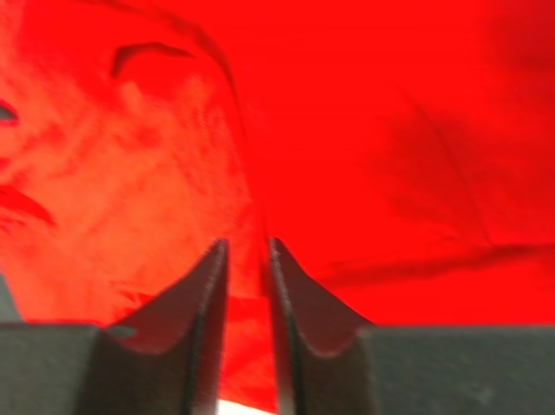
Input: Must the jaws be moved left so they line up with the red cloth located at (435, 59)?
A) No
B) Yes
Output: A) No
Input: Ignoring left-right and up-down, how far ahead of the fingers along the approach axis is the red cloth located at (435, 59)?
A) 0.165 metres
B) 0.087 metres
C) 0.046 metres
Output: C) 0.046 metres
